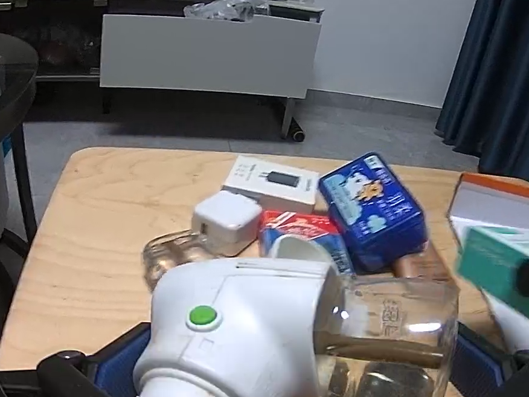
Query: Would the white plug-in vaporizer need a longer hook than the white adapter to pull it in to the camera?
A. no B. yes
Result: A
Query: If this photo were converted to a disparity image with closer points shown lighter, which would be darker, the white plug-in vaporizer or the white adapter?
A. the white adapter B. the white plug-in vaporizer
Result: A
